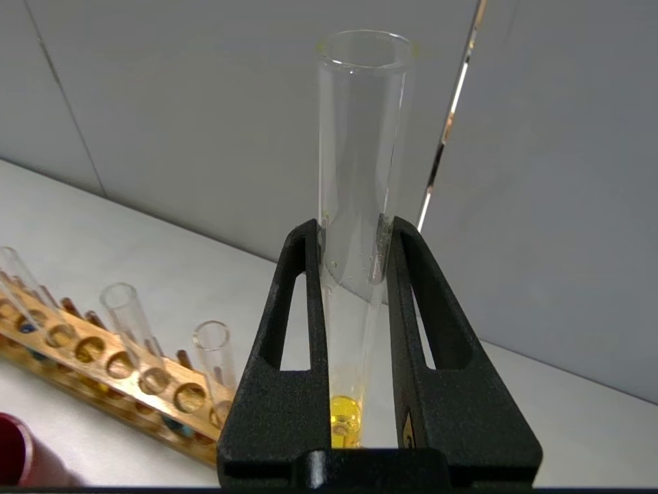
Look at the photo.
distance camera to the spot at (110, 68) (centimeters) ... 41.9
distance camera to the spot at (218, 44) (centimeters) ... 35.2
nearer of the spot at (282, 25) and the spot at (619, 392) ... spot at (282, 25)
farther from lens, the spot at (410, 167) or the spot at (531, 90) ... spot at (410, 167)
